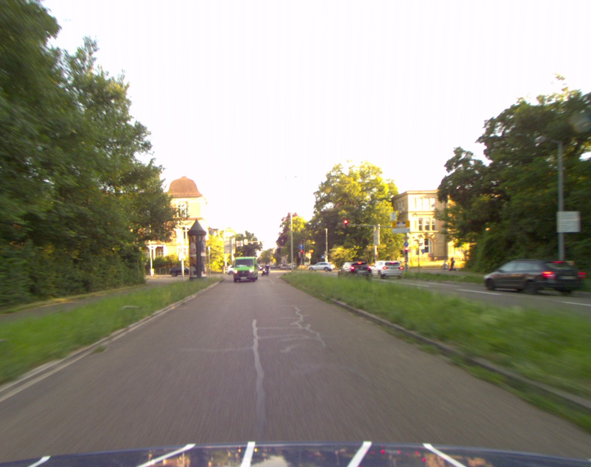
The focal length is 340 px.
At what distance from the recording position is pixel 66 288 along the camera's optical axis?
14448mm

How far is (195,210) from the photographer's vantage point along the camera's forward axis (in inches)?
2585

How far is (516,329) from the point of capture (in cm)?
662

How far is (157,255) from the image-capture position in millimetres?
65137

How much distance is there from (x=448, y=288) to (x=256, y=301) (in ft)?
38.5

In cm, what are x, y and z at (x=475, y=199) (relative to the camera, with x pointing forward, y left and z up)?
(2696, -1261, 228)

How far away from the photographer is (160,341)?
279 inches

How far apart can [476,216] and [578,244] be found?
642 cm

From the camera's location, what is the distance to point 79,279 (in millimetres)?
16013

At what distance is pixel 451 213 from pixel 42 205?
39.7 m

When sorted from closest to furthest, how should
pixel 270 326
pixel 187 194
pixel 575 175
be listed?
pixel 270 326 → pixel 575 175 → pixel 187 194

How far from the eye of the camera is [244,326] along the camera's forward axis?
8.80m

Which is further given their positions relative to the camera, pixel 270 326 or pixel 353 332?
pixel 270 326

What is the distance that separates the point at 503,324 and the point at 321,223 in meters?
74.8

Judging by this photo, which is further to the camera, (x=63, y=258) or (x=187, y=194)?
(x=187, y=194)

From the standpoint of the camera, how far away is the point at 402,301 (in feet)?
35.6

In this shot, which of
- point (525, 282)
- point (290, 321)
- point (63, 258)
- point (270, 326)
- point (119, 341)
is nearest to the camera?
point (119, 341)

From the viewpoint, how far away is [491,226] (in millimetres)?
34432

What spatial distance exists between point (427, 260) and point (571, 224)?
54737mm

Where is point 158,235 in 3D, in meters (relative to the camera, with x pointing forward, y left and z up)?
(25.51, 10.69, -0.14)

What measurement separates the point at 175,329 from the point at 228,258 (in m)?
65.1

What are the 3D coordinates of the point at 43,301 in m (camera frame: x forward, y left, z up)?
(12.94, 10.65, -2.82)

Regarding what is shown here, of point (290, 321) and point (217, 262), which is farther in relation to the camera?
point (217, 262)
